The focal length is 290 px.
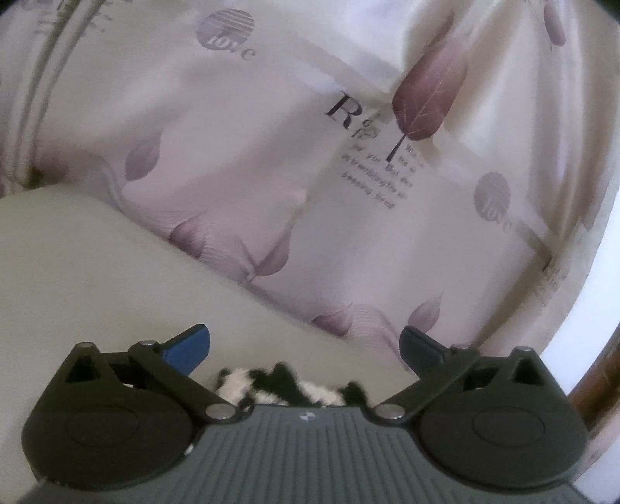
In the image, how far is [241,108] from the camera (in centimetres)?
34.0

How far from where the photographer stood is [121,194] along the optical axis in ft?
1.234

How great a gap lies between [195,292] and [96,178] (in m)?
0.261

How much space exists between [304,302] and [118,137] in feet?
1.237

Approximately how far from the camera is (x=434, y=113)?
11.21 inches

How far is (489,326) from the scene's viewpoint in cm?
44.8

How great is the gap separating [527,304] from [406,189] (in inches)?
12.35

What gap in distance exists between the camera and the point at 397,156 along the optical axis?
31.6cm

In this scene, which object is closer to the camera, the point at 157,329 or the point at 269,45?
the point at 157,329

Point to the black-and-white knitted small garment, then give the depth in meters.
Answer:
(295, 388), 0.259 meters

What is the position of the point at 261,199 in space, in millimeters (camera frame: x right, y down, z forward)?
(-58, -84, 370)

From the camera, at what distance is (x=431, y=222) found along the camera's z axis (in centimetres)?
37.8

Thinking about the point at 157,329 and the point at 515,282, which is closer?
the point at 157,329

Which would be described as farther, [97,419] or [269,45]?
[269,45]

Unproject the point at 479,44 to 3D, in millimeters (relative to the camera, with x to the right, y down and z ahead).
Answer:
(229, -292, 249)

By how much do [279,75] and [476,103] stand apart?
0.262m

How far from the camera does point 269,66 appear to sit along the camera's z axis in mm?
322

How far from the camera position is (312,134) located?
336 millimetres
